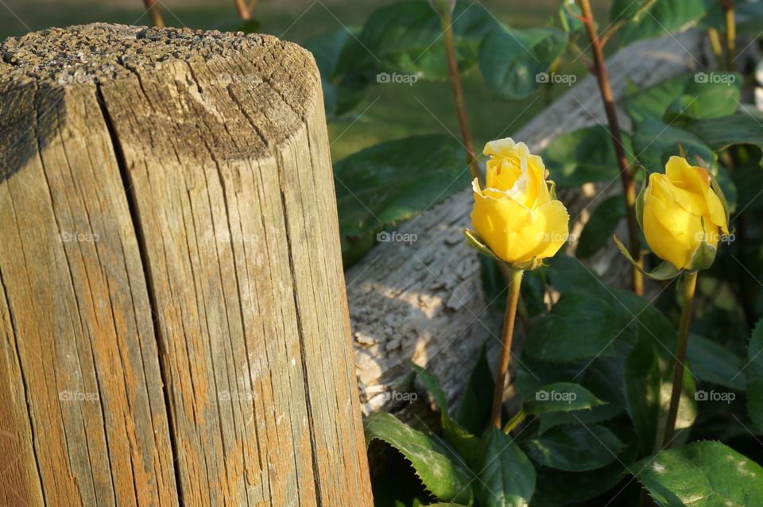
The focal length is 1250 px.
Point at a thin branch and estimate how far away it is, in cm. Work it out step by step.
Position in the image: (459, 94)
Edges: (443, 15), (474, 177)
Apparent size = √((474 - 443)² + (177 - 15)²) = 165 px
Actual size ≈ 10.7 cm
Depth = focal length · actual size / apparent size = 1250 · 10.7 / 165 = 81.1 cm
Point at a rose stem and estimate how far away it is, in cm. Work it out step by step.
Position in the image: (679, 355)
Edges: (667, 447), (692, 272)
Apparent size = √((692 - 667)² + (447 - 272)²) = 177 px
Actual size ≈ 10.1 cm
Depth = focal length · actual size / apparent size = 1250 · 10.1 / 177 = 71.3 cm
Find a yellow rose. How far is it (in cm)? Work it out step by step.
Position in the image: (517, 206)
Edges: (498, 141), (535, 260)
Apparent size = √((535 - 498)² + (260 - 141)²) = 125 px
Actual size ≈ 6.4 cm
Depth = focal length · actual size / apparent size = 1250 · 6.4 / 125 = 64.0 cm
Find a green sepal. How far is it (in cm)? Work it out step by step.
Position in the image: (489, 253)
Edges: (463, 234), (534, 268)
Apparent size = √((534 - 463)² + (268 - 234)²) = 79 px
Actual size ≈ 4.1 cm
Depth = focal length · actual size / apparent size = 1250 · 4.1 / 79 = 64.9 cm
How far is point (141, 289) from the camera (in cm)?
56.6
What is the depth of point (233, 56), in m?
0.596
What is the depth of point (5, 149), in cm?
55.3
